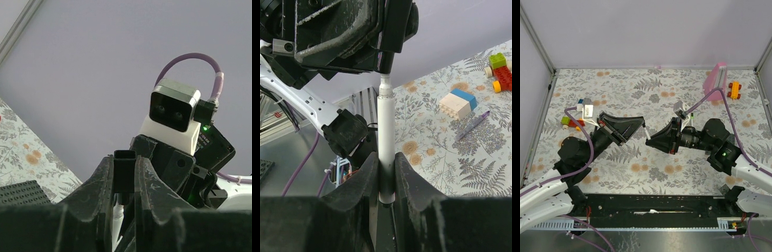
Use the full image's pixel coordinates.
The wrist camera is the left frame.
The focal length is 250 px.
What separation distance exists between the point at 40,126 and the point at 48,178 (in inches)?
9.86

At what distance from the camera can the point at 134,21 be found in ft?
2.555

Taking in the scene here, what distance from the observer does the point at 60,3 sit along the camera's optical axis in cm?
83.0

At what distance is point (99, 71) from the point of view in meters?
0.823

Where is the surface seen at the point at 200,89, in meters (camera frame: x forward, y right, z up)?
(0.750, 0.222, 0.108)

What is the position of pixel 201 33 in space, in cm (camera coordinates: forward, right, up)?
(73.5, 22.1, 27.2)

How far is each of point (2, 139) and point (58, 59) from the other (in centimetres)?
32.0

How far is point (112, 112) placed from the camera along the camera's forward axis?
827 millimetres

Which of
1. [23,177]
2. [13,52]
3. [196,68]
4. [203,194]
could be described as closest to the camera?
[203,194]

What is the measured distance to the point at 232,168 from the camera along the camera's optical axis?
2.468 feet

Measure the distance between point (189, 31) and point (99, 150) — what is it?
46.9 centimetres

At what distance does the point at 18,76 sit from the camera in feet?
2.943

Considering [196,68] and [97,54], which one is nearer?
[196,68]

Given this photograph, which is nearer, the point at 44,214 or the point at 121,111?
the point at 44,214

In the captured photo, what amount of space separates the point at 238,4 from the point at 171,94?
0.631m

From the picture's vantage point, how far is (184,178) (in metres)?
0.219

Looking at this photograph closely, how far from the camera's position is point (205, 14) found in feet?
2.384
